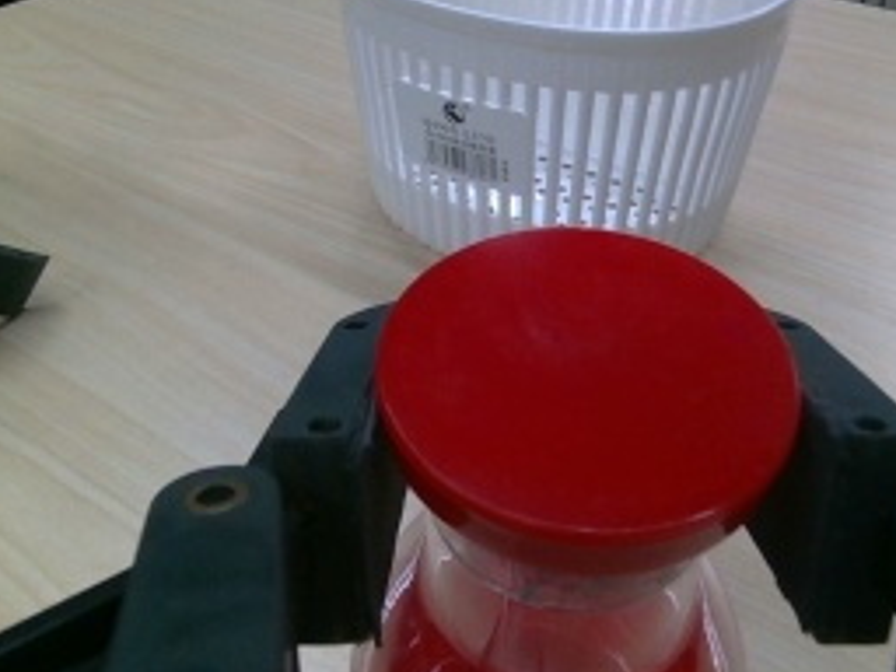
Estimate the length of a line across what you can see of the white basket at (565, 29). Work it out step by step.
Physical size ≈ 13.6 cm
Opposite edges: (355, 73), (771, 73)
Apparent size = 771 - 355 = 416 px
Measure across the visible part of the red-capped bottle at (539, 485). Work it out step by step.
Physical size ≈ 2.8 cm
Opposite edges: (407, 476), (753, 502)
Apparent size = √((753 - 407)² + (502 - 476)²) = 347 px
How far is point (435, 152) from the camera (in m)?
0.252
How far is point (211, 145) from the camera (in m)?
0.353
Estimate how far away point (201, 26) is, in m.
0.452
